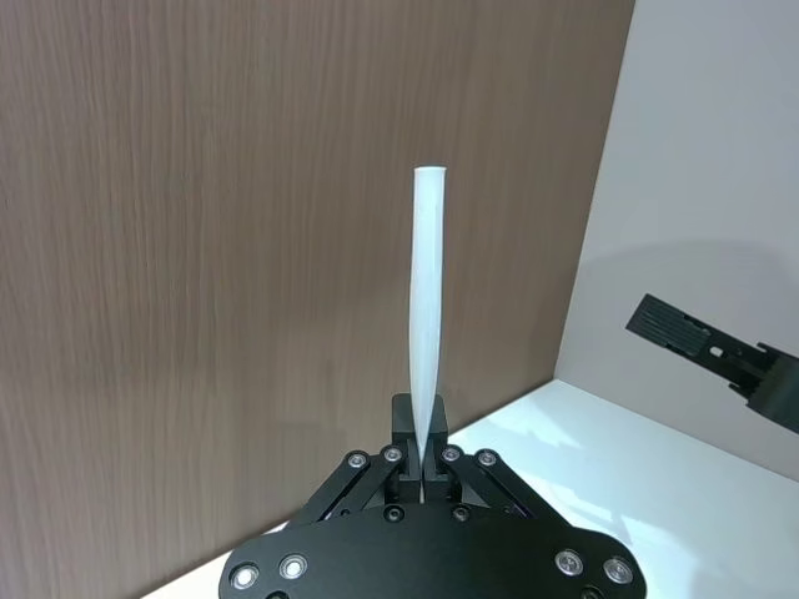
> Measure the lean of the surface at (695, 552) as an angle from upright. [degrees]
90°
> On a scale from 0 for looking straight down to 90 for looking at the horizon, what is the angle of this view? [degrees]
71°
